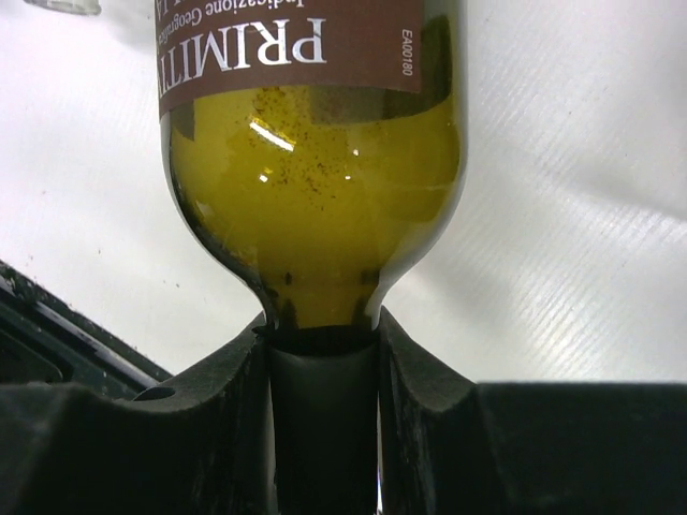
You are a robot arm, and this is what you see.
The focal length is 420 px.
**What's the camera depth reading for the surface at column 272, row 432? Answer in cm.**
Approximately 11.8 centimeters

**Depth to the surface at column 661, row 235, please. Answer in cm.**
Approximately 18.8 centimeters

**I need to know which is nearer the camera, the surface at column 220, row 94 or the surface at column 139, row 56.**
The surface at column 220, row 94

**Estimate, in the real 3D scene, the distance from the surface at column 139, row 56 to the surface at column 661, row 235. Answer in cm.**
Approximately 27.3 centimeters

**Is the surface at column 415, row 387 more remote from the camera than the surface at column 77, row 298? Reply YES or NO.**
NO

